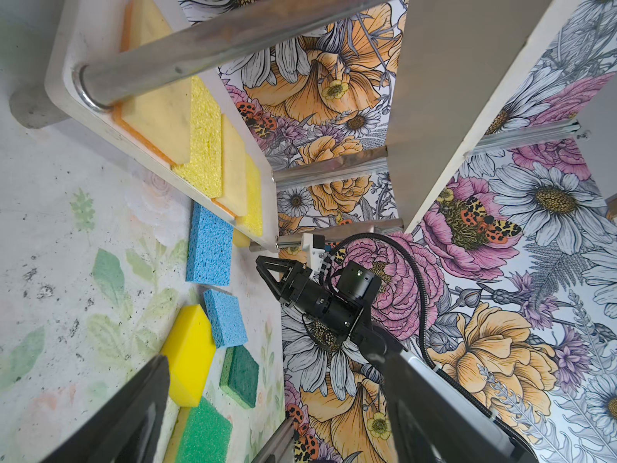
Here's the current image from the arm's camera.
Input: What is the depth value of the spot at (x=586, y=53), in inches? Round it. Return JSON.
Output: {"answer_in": 27}
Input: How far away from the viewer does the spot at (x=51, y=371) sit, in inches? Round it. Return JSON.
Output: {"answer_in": 7}
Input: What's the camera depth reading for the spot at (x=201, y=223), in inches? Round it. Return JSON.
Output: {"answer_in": 14}
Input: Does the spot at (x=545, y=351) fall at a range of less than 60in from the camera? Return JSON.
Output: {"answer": true}
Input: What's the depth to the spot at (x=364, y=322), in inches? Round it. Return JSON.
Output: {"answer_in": 19}
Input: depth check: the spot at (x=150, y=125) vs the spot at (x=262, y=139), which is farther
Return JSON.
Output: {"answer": "spot at (x=262, y=139)"}
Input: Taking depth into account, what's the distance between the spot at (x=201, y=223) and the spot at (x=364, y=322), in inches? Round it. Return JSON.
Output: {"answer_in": 13}
